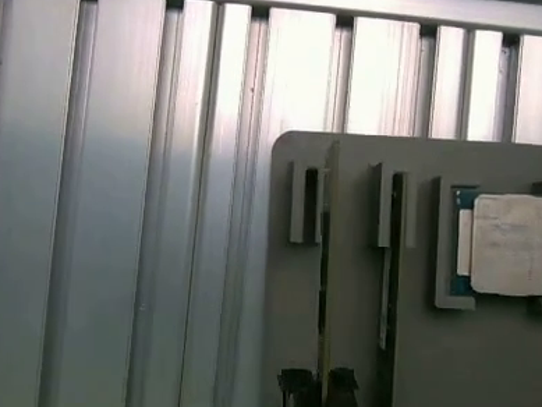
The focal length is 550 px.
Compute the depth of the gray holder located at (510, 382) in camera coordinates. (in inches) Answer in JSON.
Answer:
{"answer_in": 9.5}
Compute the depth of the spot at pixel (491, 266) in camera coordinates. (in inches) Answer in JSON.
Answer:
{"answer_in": 9.1}
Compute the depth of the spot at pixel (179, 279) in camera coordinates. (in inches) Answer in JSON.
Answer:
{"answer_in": 9.9}
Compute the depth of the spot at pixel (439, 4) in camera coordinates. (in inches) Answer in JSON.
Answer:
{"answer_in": 10.2}
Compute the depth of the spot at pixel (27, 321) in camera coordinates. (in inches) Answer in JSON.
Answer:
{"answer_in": 9.9}
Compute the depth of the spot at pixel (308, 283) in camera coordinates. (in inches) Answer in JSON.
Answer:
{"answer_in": 9.6}
